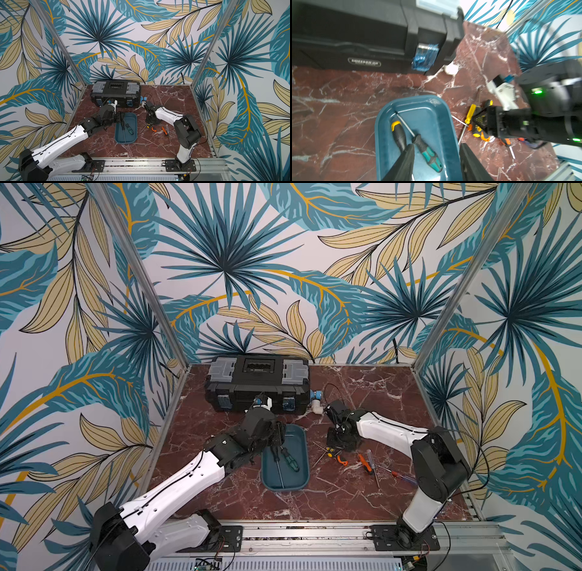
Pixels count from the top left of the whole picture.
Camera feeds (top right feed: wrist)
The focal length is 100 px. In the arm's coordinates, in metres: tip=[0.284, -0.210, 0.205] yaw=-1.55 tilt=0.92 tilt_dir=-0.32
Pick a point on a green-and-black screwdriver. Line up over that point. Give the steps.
Green-and-black screwdriver: at (428, 154)
Going straight down, the gripper lands at: (407, 139)
Error right in the image: about 0.050 m
Error up in the image: about -0.030 m
Image right, in the arm's axes = (cos(yaw), sin(yaw)) = (cos(-1.55), sin(-1.55)) = (0.021, -1.000)
Image up, in the arm's axes = (-sin(yaw), cos(yaw)) = (1.000, 0.021)
Move = error right * image right + error up * image up = 0.050 * (0.021, -1.000) + (-0.030) * (1.000, 0.021) = (-0.029, -0.051) m
New position = tip + move = (0.284, -0.210) + (-0.029, -0.051) = (0.255, -0.261) m
Distance to move = sqrt((-0.029)^2 + (-0.051)^2) = 0.059 m
Already lined up (within 0.02 m)? 0.059 >= 0.02, so no
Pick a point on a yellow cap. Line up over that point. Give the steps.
Yellow cap: at (395, 124)
Going straight down, the gripper lands at: (407, 139)
Error right in the image: about -0.029 m
Error up in the image: about 0.031 m
Image right, in the arm's axes = (cos(yaw), sin(yaw)) = (cos(-1.55), sin(-1.55)) = (0.021, -1.000)
Image up, in the arm's axes = (-sin(yaw), cos(yaw)) = (1.000, 0.021)
Move = error right * image right + error up * image up = -0.029 * (0.021, -1.000) + 0.031 * (1.000, 0.021) = (0.030, 0.030) m
New position = tip + move = (0.284, -0.210) + (0.030, 0.030) = (0.314, -0.180) m
Distance to move = sqrt(0.030^2 + 0.030^2) = 0.042 m
Already lined up (within 0.02 m)? 0.042 >= 0.02, so no
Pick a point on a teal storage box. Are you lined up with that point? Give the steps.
Teal storage box: at (450, 125)
Going straight down, the gripper lands at: (407, 139)
Error right in the image: about 0.095 m
Error up in the image: about 0.029 m
Image right, in the arm's axes = (cos(yaw), sin(yaw)) = (cos(-1.55), sin(-1.55)) = (0.021, -1.000)
Image up, in the arm's axes = (-sin(yaw), cos(yaw)) = (1.000, 0.021)
Move = error right * image right + error up * image up = 0.095 * (0.021, -1.000) + 0.029 * (1.000, 0.021) = (0.031, -0.094) m
New position = tip + move = (0.284, -0.210) + (0.031, -0.094) = (0.315, -0.304) m
Distance to move = sqrt(0.031^2 + (-0.094)^2) = 0.099 m
Lined up (within 0.02 m)? 0.099 >= 0.02, so no
